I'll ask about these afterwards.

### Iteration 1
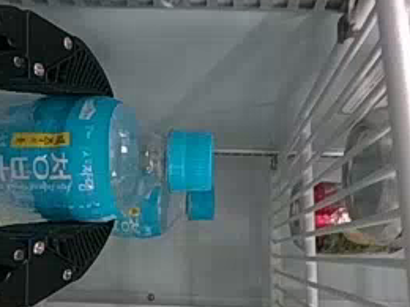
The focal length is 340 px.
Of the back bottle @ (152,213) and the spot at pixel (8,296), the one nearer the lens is the spot at pixel (8,296).

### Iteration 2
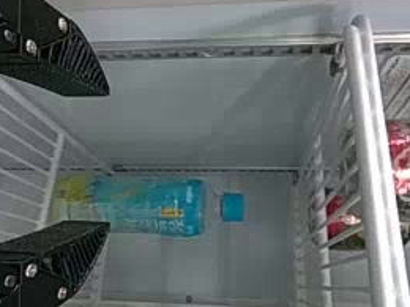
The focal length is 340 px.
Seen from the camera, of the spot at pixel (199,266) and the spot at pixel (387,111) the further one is the spot at pixel (199,266).
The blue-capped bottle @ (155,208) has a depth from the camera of 14 inches.
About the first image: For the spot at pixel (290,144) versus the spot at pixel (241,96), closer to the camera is the spot at pixel (241,96).

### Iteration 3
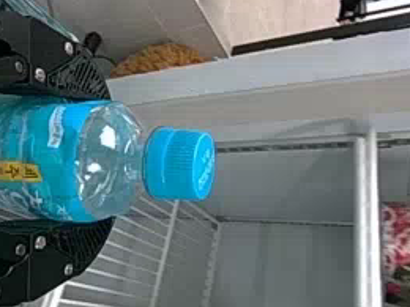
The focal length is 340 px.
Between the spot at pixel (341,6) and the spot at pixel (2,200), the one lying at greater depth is the spot at pixel (341,6).
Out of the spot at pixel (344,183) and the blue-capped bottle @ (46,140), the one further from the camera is the spot at pixel (344,183).
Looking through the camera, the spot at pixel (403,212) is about 10 inches away.
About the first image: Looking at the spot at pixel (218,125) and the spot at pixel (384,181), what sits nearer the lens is the spot at pixel (384,181).
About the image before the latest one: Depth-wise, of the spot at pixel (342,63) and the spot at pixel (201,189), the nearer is the spot at pixel (342,63).
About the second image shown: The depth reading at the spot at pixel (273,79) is 11 inches.
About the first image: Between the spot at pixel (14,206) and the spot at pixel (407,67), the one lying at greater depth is the spot at pixel (14,206).
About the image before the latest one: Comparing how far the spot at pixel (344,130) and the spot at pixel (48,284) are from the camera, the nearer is the spot at pixel (48,284).
